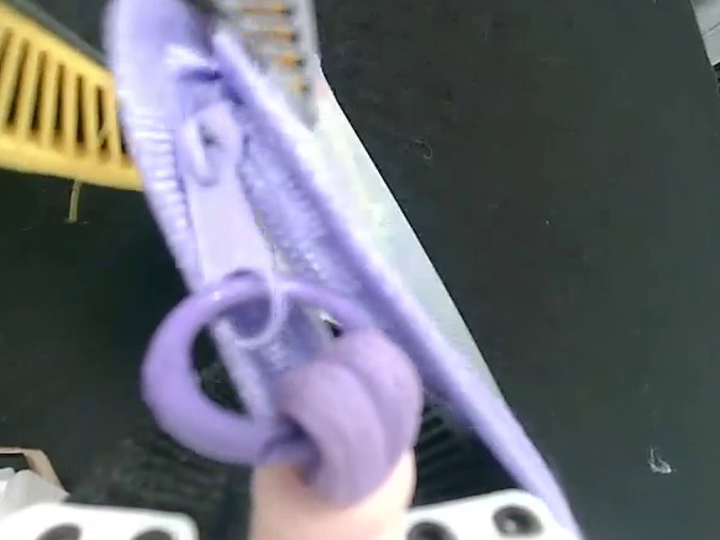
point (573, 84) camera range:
36.1 cm.
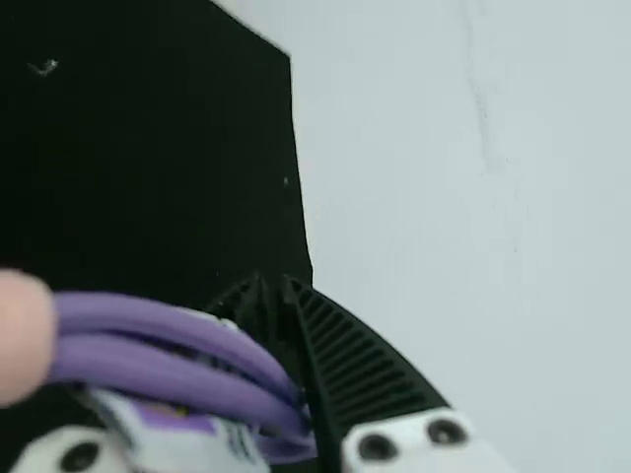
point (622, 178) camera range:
45.8 cm.
